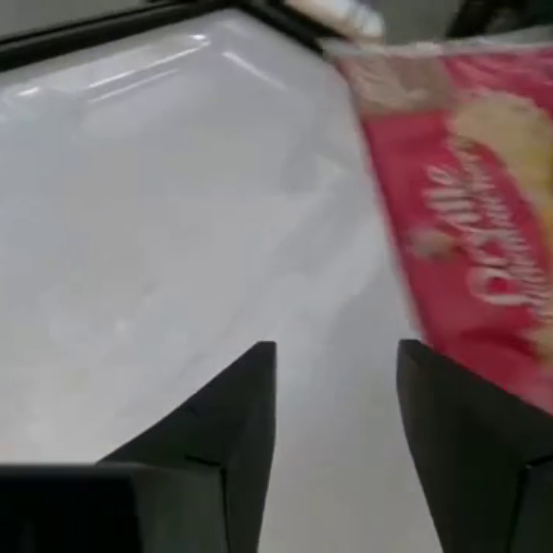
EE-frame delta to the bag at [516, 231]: 71 millimetres to the right, 12 millimetres up, 77 millimetres forward.
